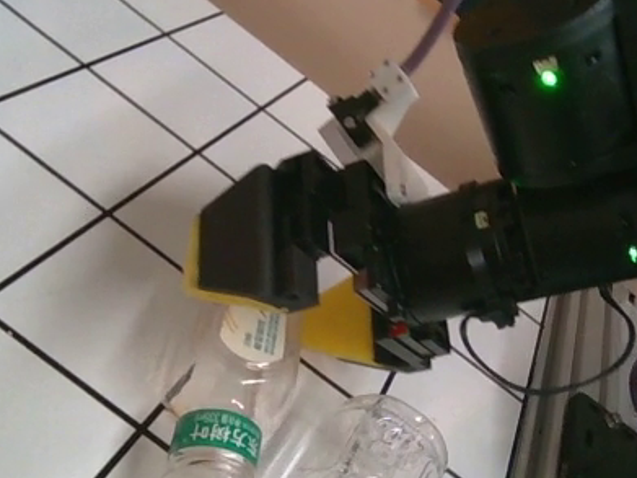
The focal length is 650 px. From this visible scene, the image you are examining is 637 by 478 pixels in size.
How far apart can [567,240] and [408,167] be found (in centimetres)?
10.3

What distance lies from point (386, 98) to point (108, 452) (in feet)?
0.70

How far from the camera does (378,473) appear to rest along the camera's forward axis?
33.7cm

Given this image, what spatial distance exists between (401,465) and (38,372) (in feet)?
0.63

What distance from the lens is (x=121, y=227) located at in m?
0.39

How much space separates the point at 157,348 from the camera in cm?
34.5

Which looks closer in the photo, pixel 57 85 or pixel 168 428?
pixel 168 428

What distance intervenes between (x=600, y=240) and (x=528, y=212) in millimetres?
29

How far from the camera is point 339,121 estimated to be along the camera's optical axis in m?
0.33

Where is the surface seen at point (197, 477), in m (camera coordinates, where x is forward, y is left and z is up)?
(0.258, 0.049, -0.097)

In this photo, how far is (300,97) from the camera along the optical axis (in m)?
0.60

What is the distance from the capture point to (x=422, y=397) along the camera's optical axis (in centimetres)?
41.4

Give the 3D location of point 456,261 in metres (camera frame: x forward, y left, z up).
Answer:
(0.269, -0.058, -0.010)

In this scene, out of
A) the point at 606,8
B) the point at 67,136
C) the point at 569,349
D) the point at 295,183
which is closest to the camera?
the point at 606,8

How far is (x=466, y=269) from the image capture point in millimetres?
268

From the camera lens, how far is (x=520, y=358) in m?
0.49

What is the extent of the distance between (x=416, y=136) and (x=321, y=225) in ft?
1.41

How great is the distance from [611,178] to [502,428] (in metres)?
0.25

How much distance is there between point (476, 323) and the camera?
0.50m

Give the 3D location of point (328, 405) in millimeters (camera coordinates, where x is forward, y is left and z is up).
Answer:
(374, -6, -98)

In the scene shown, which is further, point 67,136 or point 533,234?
point 67,136

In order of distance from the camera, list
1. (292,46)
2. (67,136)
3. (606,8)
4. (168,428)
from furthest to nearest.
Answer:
1. (292,46)
2. (67,136)
3. (168,428)
4. (606,8)

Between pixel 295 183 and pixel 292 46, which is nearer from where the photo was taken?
pixel 295 183
